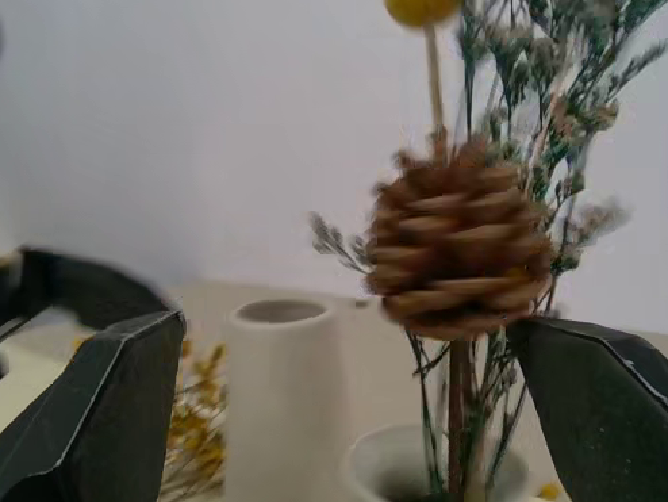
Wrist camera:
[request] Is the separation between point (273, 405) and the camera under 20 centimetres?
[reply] No
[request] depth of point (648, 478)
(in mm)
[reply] 68 millimetres
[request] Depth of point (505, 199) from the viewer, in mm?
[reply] 109 millimetres
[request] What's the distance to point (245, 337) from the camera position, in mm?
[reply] 256 millimetres
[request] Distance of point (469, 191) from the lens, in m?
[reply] 0.113 metres
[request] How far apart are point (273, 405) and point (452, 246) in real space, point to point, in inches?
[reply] 6.9 inches
